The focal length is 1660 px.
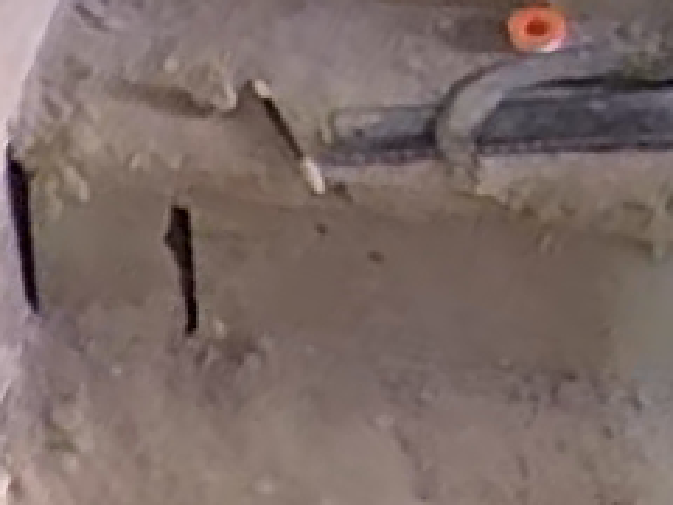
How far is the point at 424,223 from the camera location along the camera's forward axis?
1430 millimetres

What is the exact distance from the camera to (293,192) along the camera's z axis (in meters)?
1.430

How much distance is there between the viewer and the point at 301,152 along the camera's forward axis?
1.473 m

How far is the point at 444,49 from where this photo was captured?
156.2 centimetres

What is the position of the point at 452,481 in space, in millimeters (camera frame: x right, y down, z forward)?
(103, 203, 1473)

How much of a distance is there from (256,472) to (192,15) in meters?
0.433

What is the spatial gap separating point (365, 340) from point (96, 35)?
0.381m

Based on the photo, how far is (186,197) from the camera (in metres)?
1.446

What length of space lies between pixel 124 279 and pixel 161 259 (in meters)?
0.060

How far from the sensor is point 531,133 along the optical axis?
4.764 ft

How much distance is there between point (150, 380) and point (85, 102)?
0.844 feet

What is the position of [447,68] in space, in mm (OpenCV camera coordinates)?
(104, -172, 1557)

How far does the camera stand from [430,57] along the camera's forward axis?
1.563m

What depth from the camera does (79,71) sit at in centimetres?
153.1

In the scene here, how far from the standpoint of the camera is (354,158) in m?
1.425

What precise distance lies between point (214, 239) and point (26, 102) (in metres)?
0.204

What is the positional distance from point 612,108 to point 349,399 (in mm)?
356

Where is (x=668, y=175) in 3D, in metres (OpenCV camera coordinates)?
(0.288, -0.067, 1.427)
